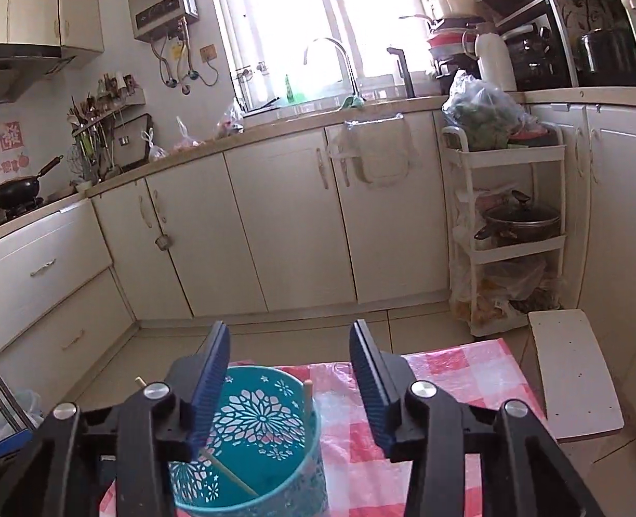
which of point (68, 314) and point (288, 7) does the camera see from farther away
point (288, 7)
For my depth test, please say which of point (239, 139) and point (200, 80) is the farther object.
point (200, 80)
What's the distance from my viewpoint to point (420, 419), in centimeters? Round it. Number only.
7
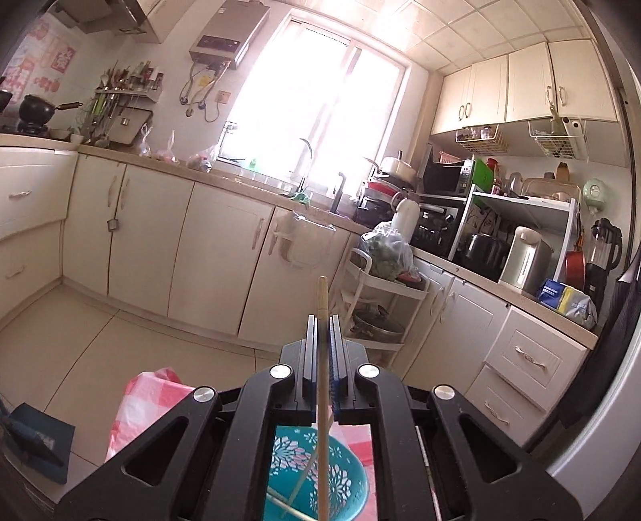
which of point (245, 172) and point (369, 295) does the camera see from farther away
point (245, 172)
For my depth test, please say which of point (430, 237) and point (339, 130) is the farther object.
point (339, 130)
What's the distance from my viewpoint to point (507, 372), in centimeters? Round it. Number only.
55
